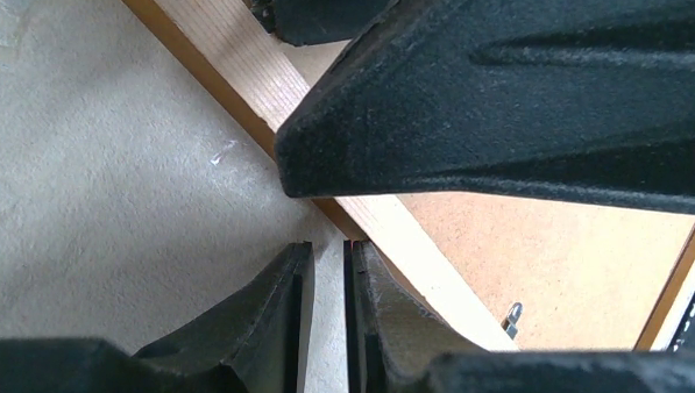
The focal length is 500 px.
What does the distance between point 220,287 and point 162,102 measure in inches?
2.09

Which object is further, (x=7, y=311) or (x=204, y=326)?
(x=7, y=311)

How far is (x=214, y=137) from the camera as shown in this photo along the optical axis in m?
0.13

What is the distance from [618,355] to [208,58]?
3.80 inches

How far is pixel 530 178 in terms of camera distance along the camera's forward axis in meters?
0.08

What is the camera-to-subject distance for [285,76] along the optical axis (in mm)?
119

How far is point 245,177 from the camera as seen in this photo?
0.450 ft

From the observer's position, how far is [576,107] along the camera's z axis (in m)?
0.07

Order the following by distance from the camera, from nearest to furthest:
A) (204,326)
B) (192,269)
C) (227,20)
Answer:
1. (204,326)
2. (227,20)
3. (192,269)

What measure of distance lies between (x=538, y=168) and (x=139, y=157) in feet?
0.30

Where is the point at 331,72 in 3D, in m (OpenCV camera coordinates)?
(-0.002, -0.019, 0.075)

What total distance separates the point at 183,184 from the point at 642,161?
10.2 cm

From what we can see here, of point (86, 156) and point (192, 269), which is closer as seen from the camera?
point (86, 156)

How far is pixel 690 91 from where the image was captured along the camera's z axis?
0.229 feet

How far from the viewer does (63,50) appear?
0.347ft

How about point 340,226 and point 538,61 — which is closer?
point 538,61

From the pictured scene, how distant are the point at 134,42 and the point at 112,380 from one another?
0.10 m

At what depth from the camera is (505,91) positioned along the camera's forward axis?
0.07 meters

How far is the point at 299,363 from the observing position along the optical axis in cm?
12.1

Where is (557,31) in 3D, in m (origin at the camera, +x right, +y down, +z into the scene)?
(0.026, -0.021, 0.061)

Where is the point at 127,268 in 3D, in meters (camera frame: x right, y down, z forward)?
(-0.054, 0.017, 0.124)

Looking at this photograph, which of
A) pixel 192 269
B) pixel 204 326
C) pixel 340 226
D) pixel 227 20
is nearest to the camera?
pixel 204 326

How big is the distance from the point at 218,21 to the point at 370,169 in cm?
5.5
